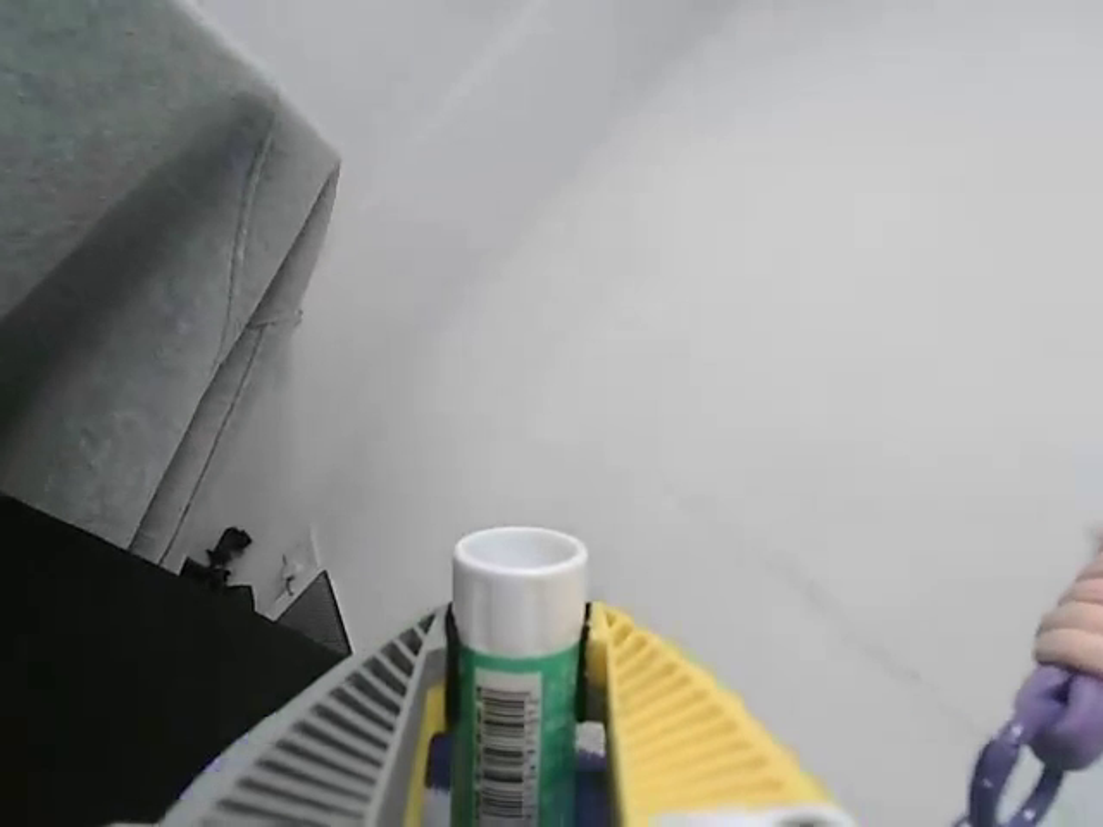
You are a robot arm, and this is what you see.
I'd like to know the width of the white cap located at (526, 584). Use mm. roughly 20 millimetres
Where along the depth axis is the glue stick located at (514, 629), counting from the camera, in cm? Looks like 11.8 centimetres.
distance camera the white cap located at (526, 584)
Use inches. Roughly 4.6 inches.
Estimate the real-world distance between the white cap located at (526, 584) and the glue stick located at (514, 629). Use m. 0.007 metres
